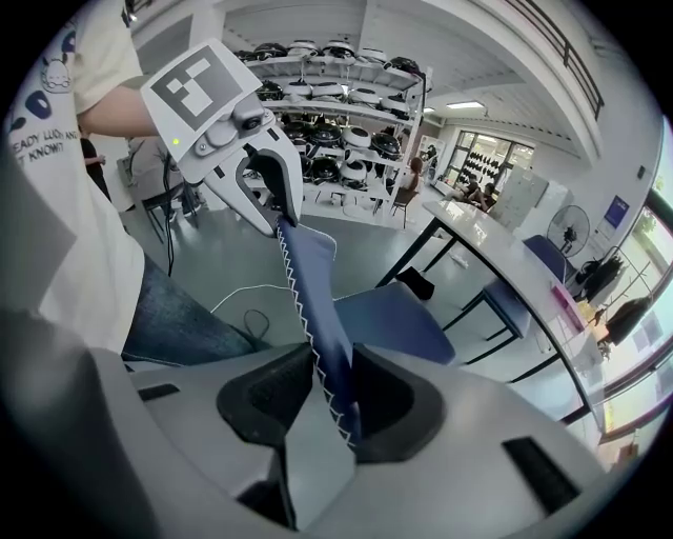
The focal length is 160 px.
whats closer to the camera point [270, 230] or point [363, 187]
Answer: point [270, 230]
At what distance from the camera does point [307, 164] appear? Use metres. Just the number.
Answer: 1.60
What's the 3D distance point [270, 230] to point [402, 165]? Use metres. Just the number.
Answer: 1.65
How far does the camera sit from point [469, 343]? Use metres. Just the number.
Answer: 0.91
